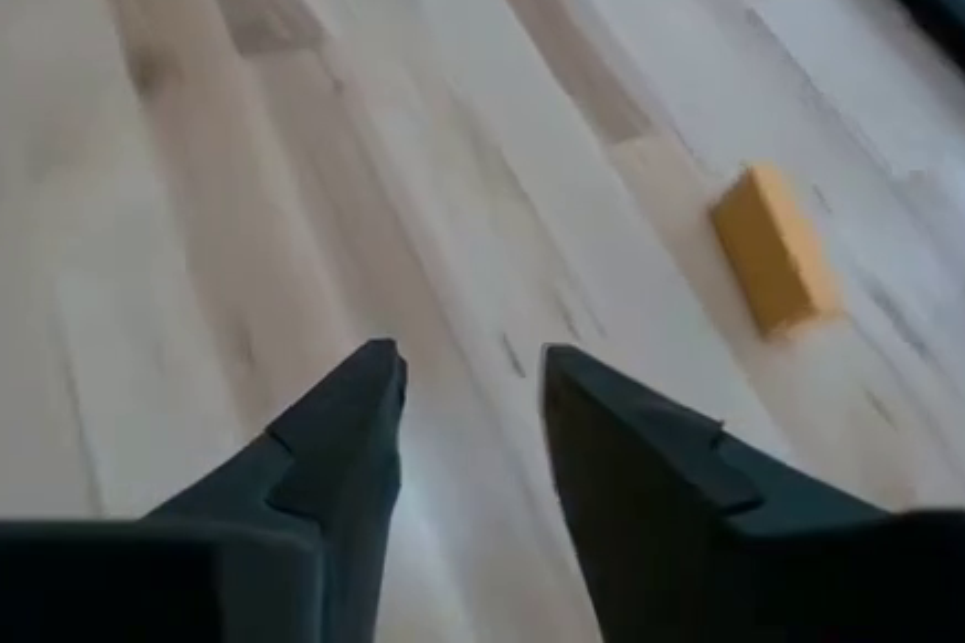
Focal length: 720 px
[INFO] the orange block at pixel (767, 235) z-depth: 27.2 centimetres.
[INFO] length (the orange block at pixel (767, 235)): 6.0 centimetres.
